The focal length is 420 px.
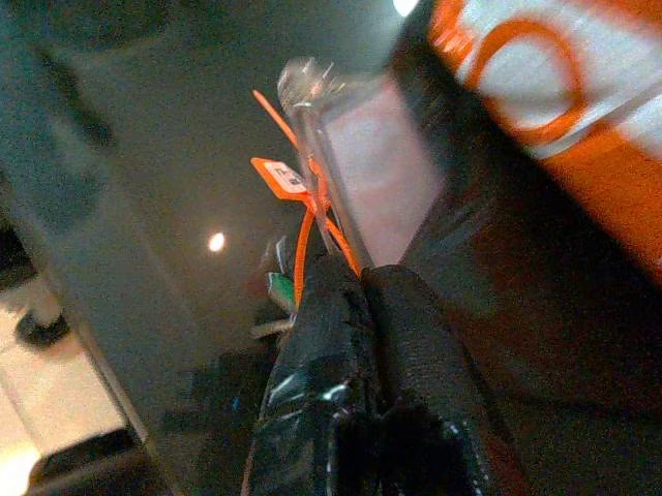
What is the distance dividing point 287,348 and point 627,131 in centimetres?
15.5

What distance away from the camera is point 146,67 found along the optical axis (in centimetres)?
19.5

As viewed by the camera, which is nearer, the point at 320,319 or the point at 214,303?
the point at 320,319

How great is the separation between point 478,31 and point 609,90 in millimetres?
63

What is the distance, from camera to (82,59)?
0.191 m

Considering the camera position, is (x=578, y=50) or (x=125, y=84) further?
(x=125, y=84)

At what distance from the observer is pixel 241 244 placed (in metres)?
0.172

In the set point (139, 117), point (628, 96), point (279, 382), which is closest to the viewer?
point (279, 382)

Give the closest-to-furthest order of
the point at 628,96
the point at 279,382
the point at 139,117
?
the point at 279,382
the point at 628,96
the point at 139,117

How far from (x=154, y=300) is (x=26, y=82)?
11.7cm

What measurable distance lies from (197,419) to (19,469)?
0.791 m

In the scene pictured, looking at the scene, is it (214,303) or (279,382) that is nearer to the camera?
(279,382)

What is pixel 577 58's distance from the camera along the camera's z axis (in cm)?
15.3

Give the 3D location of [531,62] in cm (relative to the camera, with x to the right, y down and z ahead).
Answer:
(8.2, -7.4, 16.9)

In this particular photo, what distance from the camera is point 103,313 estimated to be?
0.156 meters

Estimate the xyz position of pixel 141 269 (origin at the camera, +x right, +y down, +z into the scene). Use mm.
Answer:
(-74, 10, 163)

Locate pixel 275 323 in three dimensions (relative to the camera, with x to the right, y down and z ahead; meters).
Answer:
(-0.022, 0.032, 0.164)

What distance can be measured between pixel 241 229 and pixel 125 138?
6.6 cm

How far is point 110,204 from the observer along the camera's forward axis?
0.171m

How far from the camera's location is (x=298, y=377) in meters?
0.060

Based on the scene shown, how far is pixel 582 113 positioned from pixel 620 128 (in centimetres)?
1.5

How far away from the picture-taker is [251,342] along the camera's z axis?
0.161 m

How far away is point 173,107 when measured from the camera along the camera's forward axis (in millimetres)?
189
